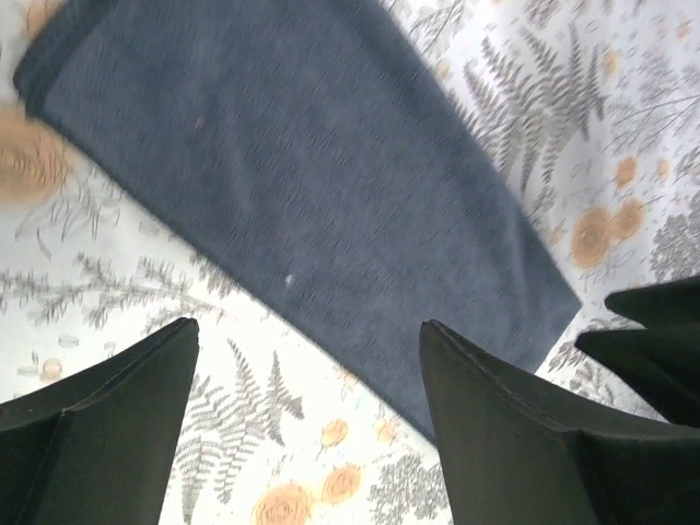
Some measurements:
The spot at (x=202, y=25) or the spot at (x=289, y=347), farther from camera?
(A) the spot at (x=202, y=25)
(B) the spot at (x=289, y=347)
(B)
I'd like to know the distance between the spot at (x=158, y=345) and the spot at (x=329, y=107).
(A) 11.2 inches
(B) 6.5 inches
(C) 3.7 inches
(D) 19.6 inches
(B)
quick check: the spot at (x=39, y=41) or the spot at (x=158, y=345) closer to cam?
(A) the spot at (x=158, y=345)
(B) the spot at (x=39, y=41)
(A)
